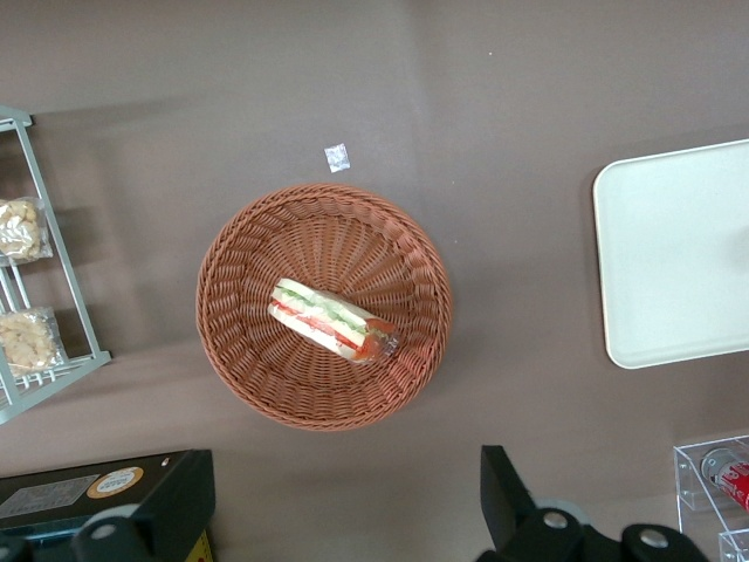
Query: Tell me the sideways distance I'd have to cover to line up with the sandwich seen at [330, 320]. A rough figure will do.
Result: Left by 36 mm.
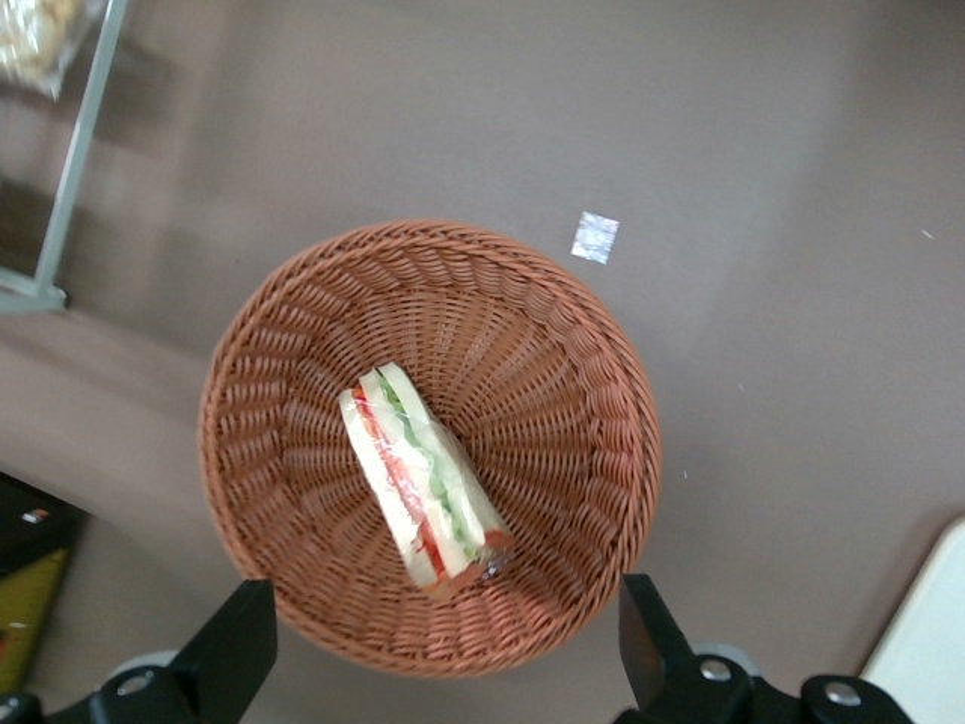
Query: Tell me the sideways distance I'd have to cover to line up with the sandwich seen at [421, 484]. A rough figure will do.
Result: Left by 24 mm.
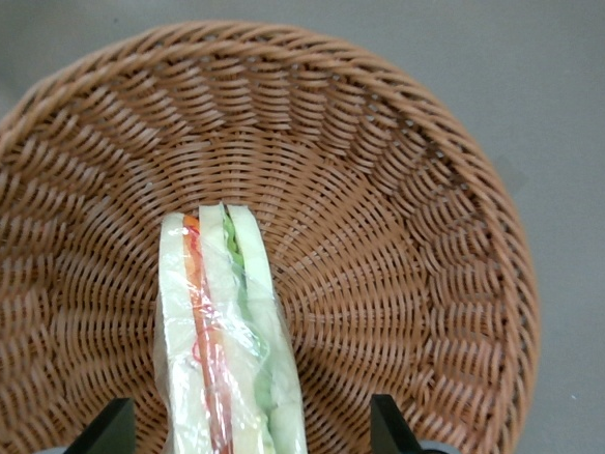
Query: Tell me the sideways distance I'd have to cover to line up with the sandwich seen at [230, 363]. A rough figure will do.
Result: Left by 7 mm.
